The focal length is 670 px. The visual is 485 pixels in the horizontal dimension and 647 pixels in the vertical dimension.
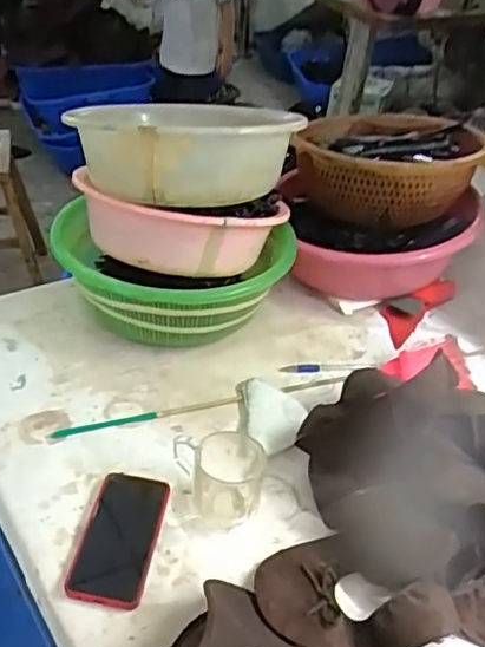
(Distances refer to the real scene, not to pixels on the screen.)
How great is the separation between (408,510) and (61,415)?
16.70 inches

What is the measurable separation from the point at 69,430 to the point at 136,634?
284mm

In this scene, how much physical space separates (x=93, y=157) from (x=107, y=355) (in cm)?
25.6

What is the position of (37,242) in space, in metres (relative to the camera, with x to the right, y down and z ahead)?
(-0.801, -0.309, 2.607)

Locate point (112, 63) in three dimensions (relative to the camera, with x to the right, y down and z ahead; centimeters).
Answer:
(-48.9, -95.1, 260.3)

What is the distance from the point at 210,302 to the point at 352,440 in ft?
0.863

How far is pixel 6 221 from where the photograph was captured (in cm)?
239.9

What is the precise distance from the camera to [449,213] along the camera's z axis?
1.064 m

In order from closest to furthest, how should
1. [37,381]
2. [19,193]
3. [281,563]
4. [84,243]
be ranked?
[281,563] < [37,381] < [84,243] < [19,193]

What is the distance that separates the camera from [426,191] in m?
0.970

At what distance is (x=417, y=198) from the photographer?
0.972 metres

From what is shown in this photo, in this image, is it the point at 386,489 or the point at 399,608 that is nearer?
the point at 399,608

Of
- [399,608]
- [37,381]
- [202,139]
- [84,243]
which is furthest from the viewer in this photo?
[84,243]

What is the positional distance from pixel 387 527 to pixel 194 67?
87.13 inches

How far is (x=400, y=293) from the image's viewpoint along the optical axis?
3.446ft

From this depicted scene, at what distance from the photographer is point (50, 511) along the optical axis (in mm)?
688

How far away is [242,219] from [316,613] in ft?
1.570

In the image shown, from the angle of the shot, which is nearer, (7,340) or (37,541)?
(37,541)

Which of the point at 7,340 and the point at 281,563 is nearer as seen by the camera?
the point at 281,563

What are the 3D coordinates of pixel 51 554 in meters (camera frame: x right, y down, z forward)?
(-0.195, 0.236, 0.646)

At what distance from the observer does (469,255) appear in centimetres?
108.3

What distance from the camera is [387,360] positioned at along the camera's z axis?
961mm

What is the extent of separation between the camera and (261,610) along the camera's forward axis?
615 millimetres
